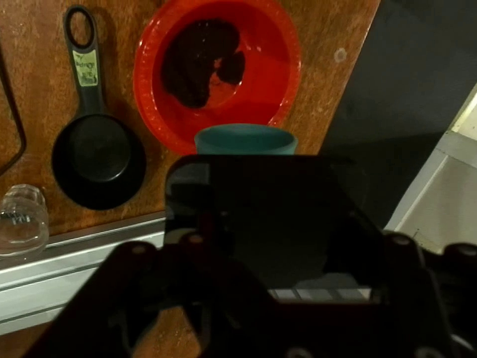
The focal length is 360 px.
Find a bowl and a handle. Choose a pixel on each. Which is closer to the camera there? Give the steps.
Bowl: pixel (253, 101), depth ≈ 35.4 cm
Handle: pixel (82, 52), depth ≈ 27.6 cm
Depths: 27.6 < 35.4
Answer: handle
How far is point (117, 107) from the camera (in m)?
0.339
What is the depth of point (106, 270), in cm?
10.5
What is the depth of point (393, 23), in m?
1.274
